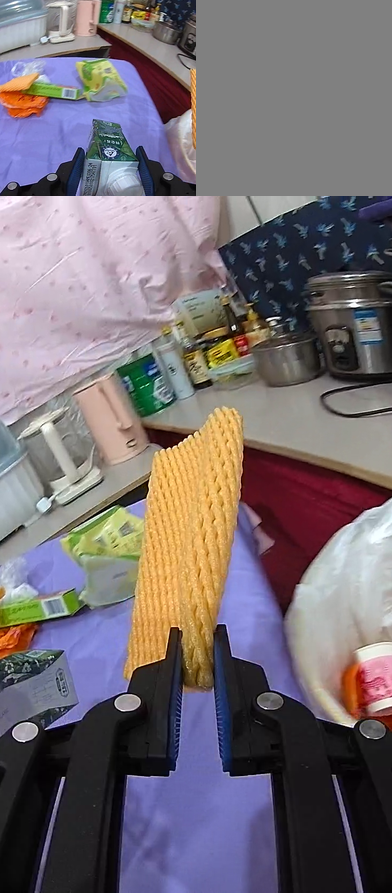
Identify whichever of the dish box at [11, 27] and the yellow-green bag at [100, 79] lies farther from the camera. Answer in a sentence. As for the dish box at [11, 27] and the yellow-green bag at [100, 79], the farther away is the dish box.
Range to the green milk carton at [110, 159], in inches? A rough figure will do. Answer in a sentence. From where the picture was taken, the green milk carton at [110, 159] is about 4 inches away.
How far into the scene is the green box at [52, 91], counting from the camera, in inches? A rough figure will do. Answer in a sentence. In camera coordinates, the green box at [52, 91] has a depth of 13 inches.
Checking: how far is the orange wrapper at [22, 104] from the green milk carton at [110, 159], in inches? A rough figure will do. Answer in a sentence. The Euclidean distance from the orange wrapper at [22, 104] to the green milk carton at [110, 159] measures 11 inches.
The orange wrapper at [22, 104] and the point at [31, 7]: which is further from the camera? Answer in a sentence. Measured from the camera, the farther of the orange wrapper at [22, 104] and the point at [31, 7] is the point at [31, 7].
